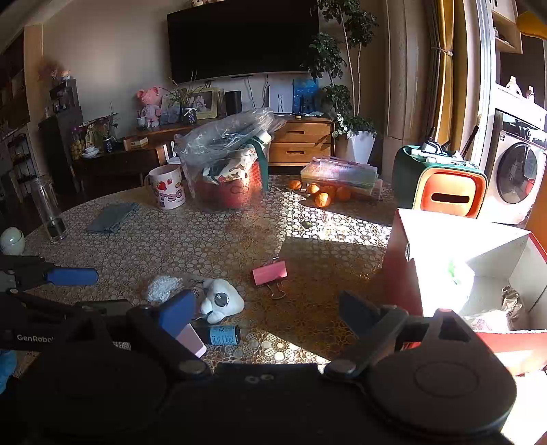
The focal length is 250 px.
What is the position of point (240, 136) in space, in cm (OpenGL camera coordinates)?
(-6.1, 20.9, -51.6)

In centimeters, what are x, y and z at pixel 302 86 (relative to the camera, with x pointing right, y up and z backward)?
(25.7, 113.4, -171.6)

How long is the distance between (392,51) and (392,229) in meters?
1.597

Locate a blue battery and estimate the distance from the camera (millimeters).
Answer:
(222, 335), 275 millimeters

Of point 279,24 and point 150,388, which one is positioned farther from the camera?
point 279,24

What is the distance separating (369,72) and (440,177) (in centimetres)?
151.3

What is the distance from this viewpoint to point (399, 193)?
1.624 feet

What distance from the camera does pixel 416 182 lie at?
0.406 meters

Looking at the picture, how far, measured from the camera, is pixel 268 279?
369 mm

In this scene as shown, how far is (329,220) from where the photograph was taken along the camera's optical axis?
0.513 m

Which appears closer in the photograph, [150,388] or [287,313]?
[150,388]

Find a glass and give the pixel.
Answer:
(48, 209)

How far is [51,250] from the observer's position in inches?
18.57

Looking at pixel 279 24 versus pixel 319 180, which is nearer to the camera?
pixel 319 180

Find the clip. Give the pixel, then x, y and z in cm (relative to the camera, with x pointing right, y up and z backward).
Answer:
[270, 272], at (0.3, -5.6, -36.8)

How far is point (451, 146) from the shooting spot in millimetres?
1251

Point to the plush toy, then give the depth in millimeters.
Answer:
(221,301), 311 millimeters

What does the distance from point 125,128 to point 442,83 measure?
2613 millimetres

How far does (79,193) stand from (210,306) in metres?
2.652

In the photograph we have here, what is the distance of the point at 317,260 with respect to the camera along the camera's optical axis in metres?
0.411

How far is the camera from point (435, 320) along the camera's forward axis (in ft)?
0.243

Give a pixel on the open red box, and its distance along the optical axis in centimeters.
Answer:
(403,274), 25.7 centimeters
